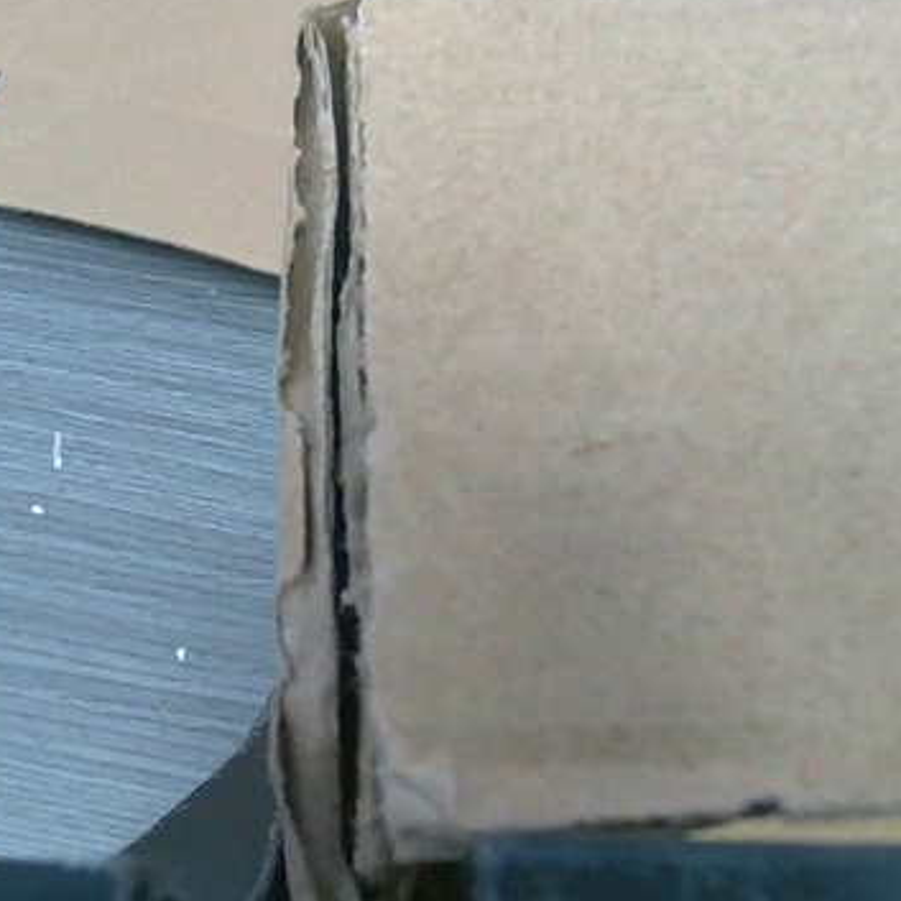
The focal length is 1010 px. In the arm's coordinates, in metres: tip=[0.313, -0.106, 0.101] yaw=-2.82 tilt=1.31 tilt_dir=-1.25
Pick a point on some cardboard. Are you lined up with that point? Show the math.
Cardboard: pixel (134, 116)
Where the gripper would land, going straight down: (355, 702)
Offset right in the image ≈ -0.069 m
Offset up in the image ≈ 0.210 m
Image right, in the arm's axes = (cos(yaw), sin(yaw)) = (cos(-2.82), sin(-2.82)) = (-0.949, -0.316)
Image up, in the arm's axes = (-sin(yaw), cos(yaw)) = (0.316, -0.949)
Move = offset right × image right + offset up × image up = -0.069 × (-0.949, -0.316) + 0.210 × (0.316, -0.949) = (0.132, -0.177) m
Goal = tip + move = (0.313, -0.106) + (0.132, -0.177) = (0.445, -0.283) m
Length of the move = √(0.132² + (-0.177)²) = 0.221 m
Lined up (within 0.02 m)? 0.221 ≥ 0.02, so no
